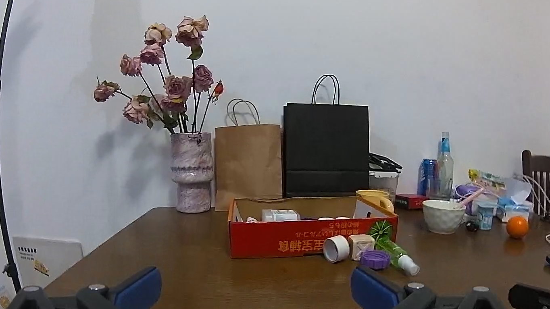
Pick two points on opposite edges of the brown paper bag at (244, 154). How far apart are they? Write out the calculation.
Actual size ≈ 20.8 cm
Endpoints: (214, 154), (281, 154)
Size in pixels = 281 − 214 = 67 px
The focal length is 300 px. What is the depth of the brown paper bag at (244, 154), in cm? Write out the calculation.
Distance = focal length × actual size ÷ size in pixels = 300 × 20.8 ÷ 67 = 93.1 cm
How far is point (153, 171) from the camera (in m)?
0.989
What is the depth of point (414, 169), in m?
0.978
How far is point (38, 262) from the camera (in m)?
1.047
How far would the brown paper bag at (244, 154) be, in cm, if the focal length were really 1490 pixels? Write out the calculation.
Distance = focal length × actual size ÷ size in pixels = 1490 × 20.8 ÷ 67 = 462.6 cm
